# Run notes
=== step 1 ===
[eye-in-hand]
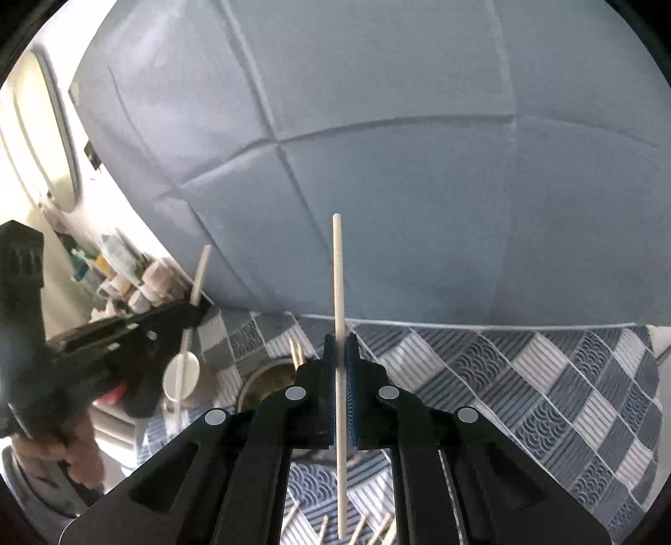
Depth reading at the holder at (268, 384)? about 24.9cm
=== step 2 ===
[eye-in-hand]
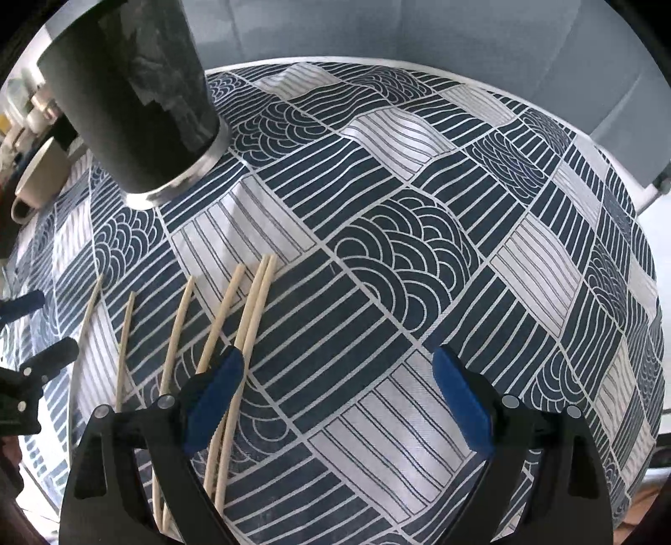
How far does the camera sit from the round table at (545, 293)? about 13.2cm
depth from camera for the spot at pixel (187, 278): about 13.8cm
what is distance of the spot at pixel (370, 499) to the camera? about 9.5cm
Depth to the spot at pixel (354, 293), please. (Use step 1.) about 37.4cm
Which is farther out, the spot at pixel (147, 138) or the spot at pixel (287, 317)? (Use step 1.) the spot at pixel (287, 317)
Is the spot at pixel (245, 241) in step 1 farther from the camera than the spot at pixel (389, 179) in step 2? yes
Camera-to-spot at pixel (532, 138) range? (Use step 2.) about 19.4cm
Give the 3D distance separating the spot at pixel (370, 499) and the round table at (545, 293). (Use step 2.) about 16.6cm
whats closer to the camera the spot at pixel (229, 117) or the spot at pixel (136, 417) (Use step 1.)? the spot at pixel (229, 117)
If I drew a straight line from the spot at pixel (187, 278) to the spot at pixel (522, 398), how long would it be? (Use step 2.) about 21.3cm
